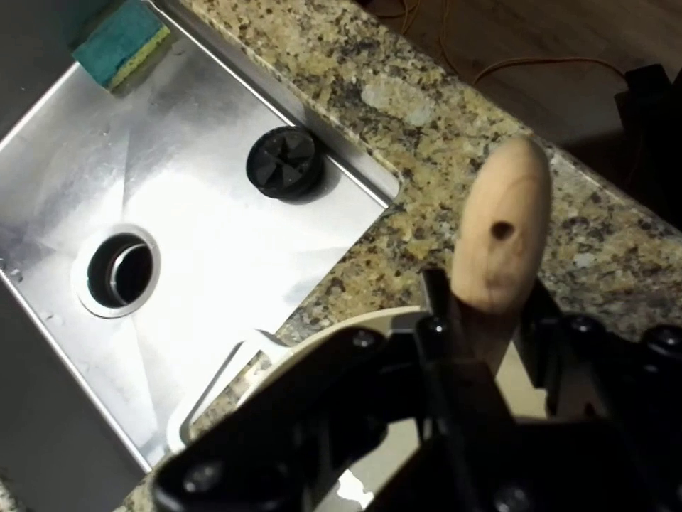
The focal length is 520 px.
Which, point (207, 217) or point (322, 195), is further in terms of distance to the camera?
point (207, 217)

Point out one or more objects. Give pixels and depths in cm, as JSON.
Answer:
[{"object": "steel sink", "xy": [214, 263], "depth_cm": 60.8}, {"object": "black stopper", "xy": [284, 162], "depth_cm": 57.5}, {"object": "sponge", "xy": [116, 43], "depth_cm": 68.2}]

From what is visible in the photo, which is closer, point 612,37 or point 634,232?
point 634,232

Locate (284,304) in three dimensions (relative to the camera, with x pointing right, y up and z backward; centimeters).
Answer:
(-6.0, -5.2, -57.1)

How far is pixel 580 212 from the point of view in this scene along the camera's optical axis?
344 mm

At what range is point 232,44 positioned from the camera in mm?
470

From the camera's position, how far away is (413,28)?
1361mm

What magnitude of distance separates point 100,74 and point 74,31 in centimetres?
6.9

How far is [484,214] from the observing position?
0.134 metres

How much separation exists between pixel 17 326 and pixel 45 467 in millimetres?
205

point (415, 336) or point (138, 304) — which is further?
point (138, 304)

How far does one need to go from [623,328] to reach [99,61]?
2.191ft

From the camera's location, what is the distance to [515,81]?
1.250 meters

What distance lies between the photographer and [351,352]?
4.70 inches

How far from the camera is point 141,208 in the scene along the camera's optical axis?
0.654 meters

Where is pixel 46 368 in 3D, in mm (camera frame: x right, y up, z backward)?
(-319, -122, -600)

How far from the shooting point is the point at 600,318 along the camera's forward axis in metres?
0.326

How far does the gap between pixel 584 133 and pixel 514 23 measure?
1.109 feet
